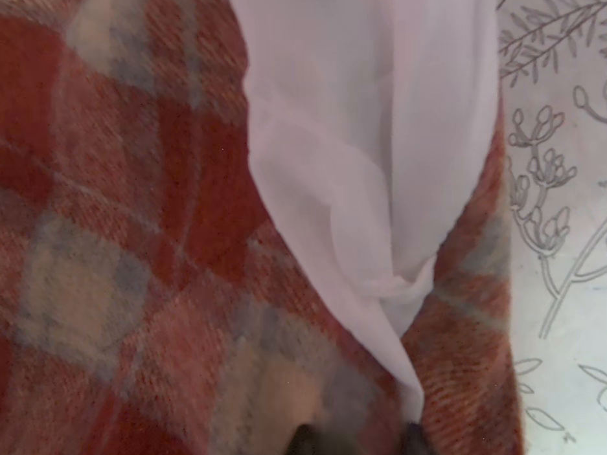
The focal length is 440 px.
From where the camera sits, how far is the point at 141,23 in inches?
4.35

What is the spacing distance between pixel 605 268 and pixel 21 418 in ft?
0.56

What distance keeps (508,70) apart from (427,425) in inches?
3.40

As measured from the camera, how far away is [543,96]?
106 mm

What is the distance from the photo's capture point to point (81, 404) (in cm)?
13.6

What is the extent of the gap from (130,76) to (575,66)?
11.5 cm

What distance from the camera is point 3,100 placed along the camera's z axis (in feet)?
0.43

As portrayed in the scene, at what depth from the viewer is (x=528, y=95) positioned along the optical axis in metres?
0.11

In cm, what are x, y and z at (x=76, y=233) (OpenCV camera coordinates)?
(-6.2, 0.1, 13.2)

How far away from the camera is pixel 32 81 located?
0.411 ft

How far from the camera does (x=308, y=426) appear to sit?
10.4 centimetres

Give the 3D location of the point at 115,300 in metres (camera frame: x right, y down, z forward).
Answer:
(-0.051, 0.018, 0.130)

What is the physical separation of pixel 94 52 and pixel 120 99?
1.3 cm

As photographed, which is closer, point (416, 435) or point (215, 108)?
point (416, 435)

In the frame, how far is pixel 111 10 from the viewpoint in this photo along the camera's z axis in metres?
0.11

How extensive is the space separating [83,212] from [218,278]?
44 mm

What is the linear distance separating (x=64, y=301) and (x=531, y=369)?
13.2 cm

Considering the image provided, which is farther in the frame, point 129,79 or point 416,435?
point 129,79

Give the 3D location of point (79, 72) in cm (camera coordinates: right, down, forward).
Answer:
(-5.7, -3.8, 11.9)

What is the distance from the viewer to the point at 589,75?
102 mm
